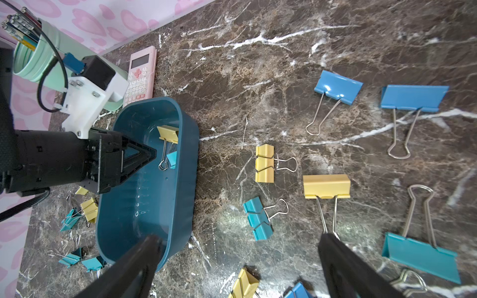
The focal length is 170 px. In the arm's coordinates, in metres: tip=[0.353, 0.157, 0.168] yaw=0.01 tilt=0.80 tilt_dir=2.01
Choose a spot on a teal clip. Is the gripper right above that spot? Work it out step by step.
Teal clip: at (259, 218)
Going straight down, the gripper lands at: (281, 215)
Gap right in the image ≈ -0.026 m
Gap up in the image ≈ -0.003 m
Image right, in the arm's axes = (cos(yaw), sin(yaw)) = (cos(0.01), sin(0.01)) = (1.000, 0.010)
Image up, in the arm's axes = (-sin(yaw), cos(yaw)) = (-0.010, 1.000)
Move = gap right * image right + gap up * image up = -0.026 * (1.000, 0.010) + (-0.003) * (-0.010, 1.000) = (-0.026, -0.003) m
Goal = tip + move = (0.353, 0.157) + (-0.026, -0.003) = (0.327, 0.154) m
Distance to move = sqrt((-0.026)^2 + (-0.003)^2) = 0.026 m
Lined up (within 0.02 m)? 0.026 >= 0.02, so no
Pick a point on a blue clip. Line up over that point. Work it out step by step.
Blue clip: at (431, 259)
Going straight down, the gripper lands at: (281, 215)
Gap right in the image ≈ 0.144 m
Gap up in the image ≈ -0.029 m
Image right, in the arm's axes = (cos(yaw), sin(yaw)) = (cos(0.01), sin(0.01)) = (1.000, 0.010)
Image up, in the arm's axes = (-sin(yaw), cos(yaw)) = (-0.010, 1.000)
Move = gap right * image right + gap up * image up = 0.144 * (1.000, 0.010) + (-0.029) * (-0.010, 1.000) = (0.144, -0.028) m
Goal = tip + move = (0.353, 0.157) + (0.144, -0.028) = (0.497, 0.129) m
Distance to move = sqrt(0.144^2 + (-0.028)^2) = 0.147 m
Lined up before the move (within 0.02 m)? 0.147 >= 0.02, so no
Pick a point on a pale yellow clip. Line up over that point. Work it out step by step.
Pale yellow clip: at (168, 131)
Going straight down, the gripper lands at: (281, 215)
Gap right in the image ≈ -0.199 m
Gap up in the image ≈ 0.133 m
Image right, in the arm's axes = (cos(yaw), sin(yaw)) = (cos(0.01), sin(0.01)) = (1.000, 0.010)
Image up, in the arm's axes = (-sin(yaw), cos(yaw)) = (-0.010, 1.000)
Move = gap right * image right + gap up * image up = -0.199 * (1.000, 0.010) + 0.133 * (-0.010, 1.000) = (-0.200, 0.131) m
Goal = tip + move = (0.353, 0.157) + (-0.200, 0.131) = (0.153, 0.288) m
Distance to move = sqrt((-0.200)^2 + 0.131^2) = 0.239 m
Lined up before the move (within 0.02 m)? 0.239 >= 0.02, so no
